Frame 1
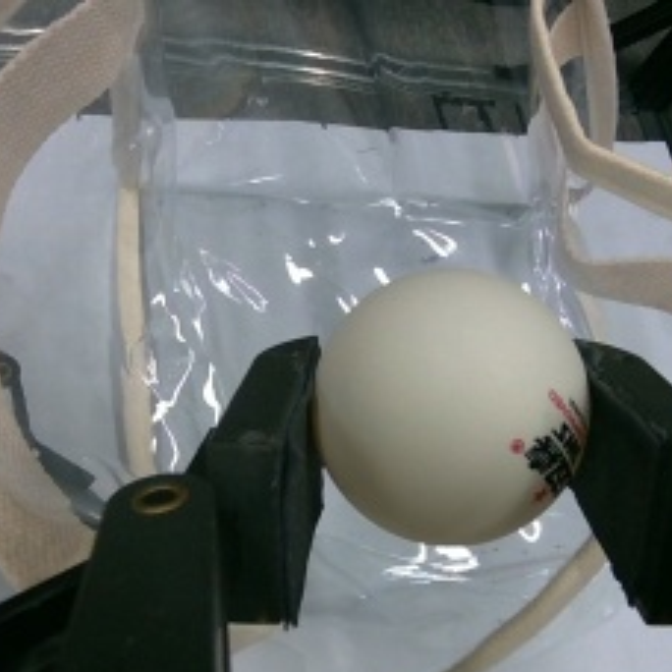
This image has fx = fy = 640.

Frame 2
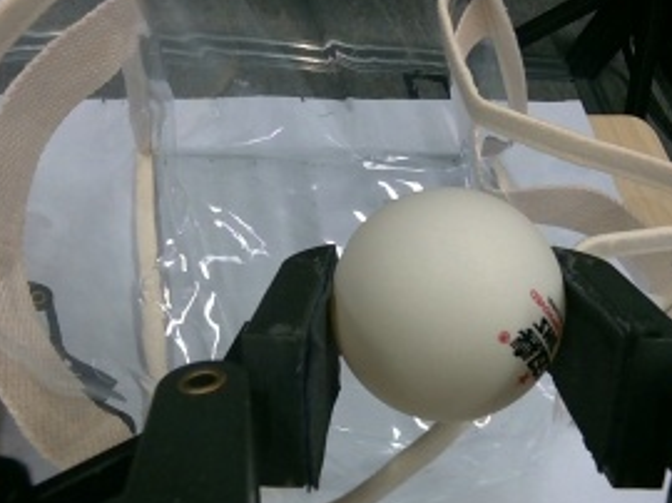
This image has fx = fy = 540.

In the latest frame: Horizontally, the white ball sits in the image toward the right.
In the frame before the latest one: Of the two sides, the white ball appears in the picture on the right.
